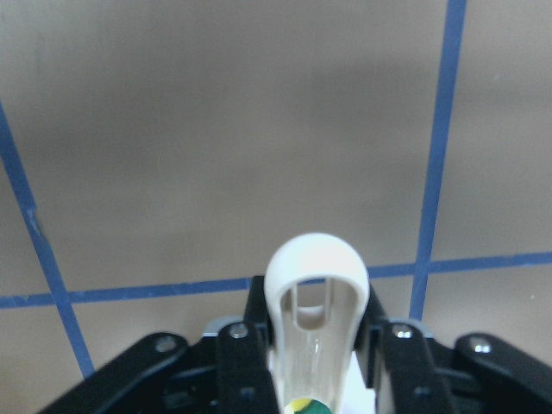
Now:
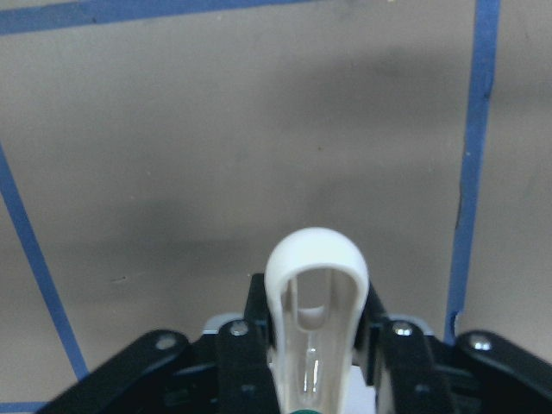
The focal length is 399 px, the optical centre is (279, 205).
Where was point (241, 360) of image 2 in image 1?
on the gripper
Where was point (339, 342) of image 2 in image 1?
moved
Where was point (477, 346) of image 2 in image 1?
on the gripper
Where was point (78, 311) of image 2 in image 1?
out of view
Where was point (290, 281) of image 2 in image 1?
moved
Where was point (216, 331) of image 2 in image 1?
on the gripper
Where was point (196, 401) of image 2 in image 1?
on the gripper
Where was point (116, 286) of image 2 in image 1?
out of view
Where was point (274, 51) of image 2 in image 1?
out of view
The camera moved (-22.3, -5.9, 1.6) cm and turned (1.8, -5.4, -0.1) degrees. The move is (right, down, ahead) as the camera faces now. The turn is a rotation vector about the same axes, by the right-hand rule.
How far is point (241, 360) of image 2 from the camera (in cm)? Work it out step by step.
Match in image 1: it moves with the camera, so can't triangulate
Estimated depth ≈ 9.3 cm
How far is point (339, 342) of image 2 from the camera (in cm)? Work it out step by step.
Match in image 1: it moved, so can't triangulate
Estimated depth ≈ 14.3 cm
